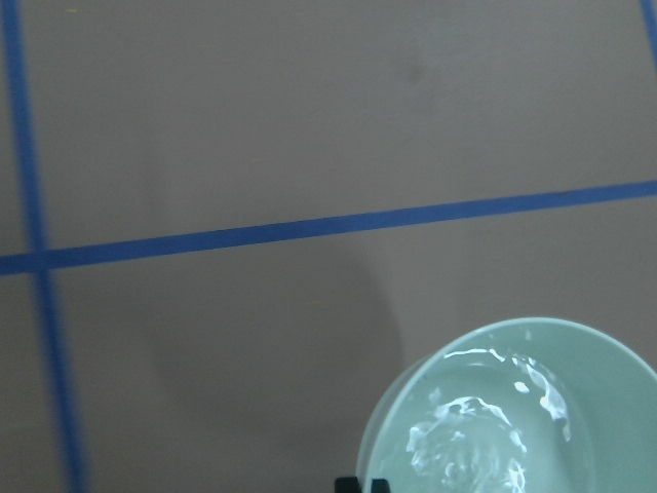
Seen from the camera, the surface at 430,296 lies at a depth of two hundred eighty millimetres.
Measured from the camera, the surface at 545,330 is one hundred ninety-nine millimetres away.
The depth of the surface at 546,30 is three hundred six millimetres.
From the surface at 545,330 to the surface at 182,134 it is two hundred eight millimetres.
